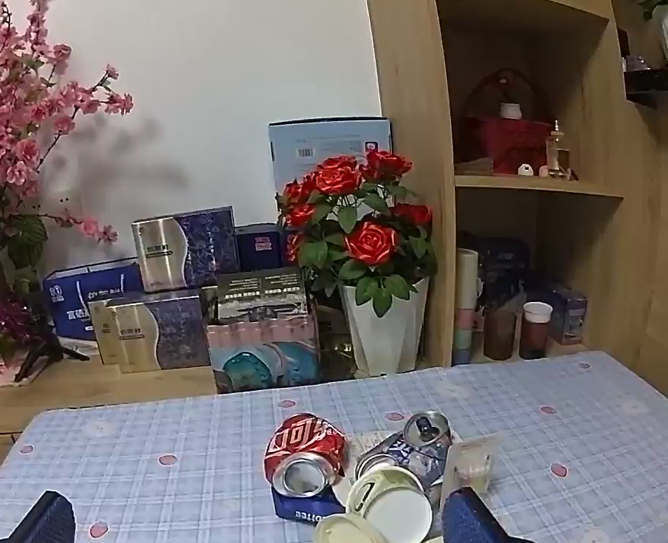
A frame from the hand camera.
camera to the spot at pixel x=508, y=123 distance pls
(in inches) No need to be exact. -> 37
distance from camera to the spot at pixel x=65, y=330 in inches? No need to be exact. -> 39
I want to know how far the spot at pixel x=627, y=406 is from the camera. (in inches) No need to be exact. -> 27
If I drew a straight line from the spot at pixel x=190, y=156 to the spot at pixel x=222, y=222, how long would it be in inches? No need to be exact. -> 10
